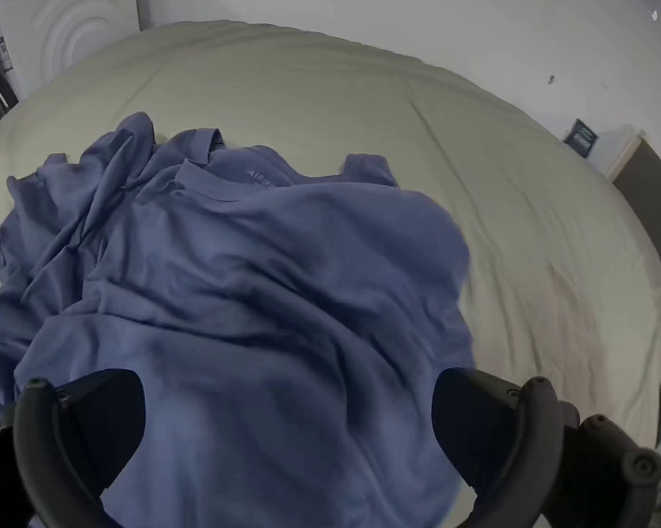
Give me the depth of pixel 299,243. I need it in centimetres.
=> 16.3
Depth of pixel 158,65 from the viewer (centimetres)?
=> 31.3
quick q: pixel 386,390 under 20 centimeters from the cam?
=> Yes
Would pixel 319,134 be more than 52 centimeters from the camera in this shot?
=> No
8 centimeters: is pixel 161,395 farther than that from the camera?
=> Yes
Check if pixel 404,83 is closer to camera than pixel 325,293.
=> No
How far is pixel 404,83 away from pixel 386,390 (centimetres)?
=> 53.7
